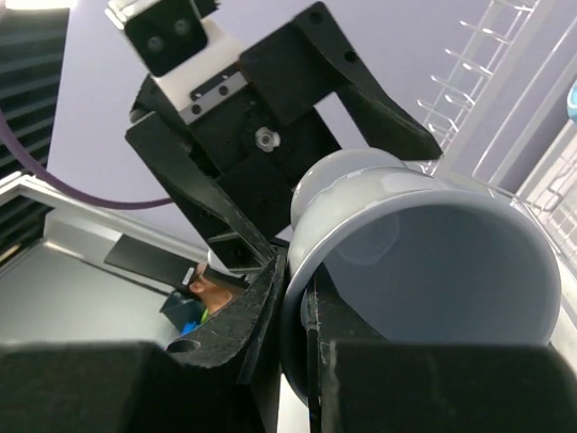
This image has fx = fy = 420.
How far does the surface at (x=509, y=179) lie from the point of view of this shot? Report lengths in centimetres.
70.8cm.
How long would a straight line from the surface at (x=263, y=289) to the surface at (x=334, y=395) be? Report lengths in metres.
0.077m.
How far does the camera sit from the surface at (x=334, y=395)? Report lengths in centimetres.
3.2cm.
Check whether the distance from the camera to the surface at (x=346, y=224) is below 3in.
Nope.
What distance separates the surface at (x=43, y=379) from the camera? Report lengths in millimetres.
33mm.
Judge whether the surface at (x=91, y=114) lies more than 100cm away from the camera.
Nope.
